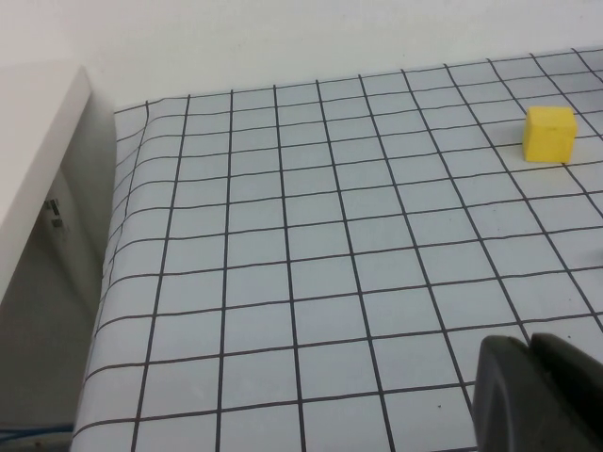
- What's the distance from my viewpoint to the spot at (385, 395) (centimeters)? Just the number.
= 36.2
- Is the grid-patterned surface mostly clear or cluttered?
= Mostly clear
- i need the depth for the spot at (316, 400)
Report lengths in centimeters. Just the number.
= 36.2
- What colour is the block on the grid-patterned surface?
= Yellow
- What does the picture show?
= A yellow block sits near the far right of a white surface with a black grid pattern, with a dark gripper part at the lower right.
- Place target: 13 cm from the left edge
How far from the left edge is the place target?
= 13 cm
- Nearer to camera: the spot at (343, 213), or the spot at (39, 354)?
= spot at (343, 213)
